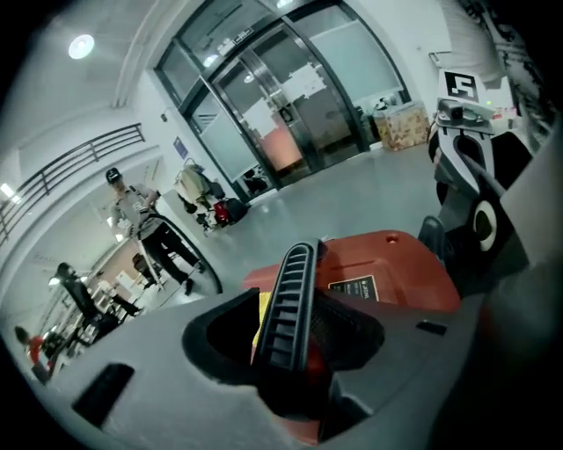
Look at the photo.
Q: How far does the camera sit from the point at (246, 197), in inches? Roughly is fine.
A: 121 inches
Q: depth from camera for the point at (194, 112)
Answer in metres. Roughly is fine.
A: 2.03 metres
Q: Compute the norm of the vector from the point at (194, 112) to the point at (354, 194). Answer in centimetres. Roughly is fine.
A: 344 centimetres
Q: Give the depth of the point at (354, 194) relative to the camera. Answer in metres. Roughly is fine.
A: 1.03 metres
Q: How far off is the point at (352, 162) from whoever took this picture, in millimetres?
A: 1692 millimetres
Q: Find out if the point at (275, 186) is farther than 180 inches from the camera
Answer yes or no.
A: No
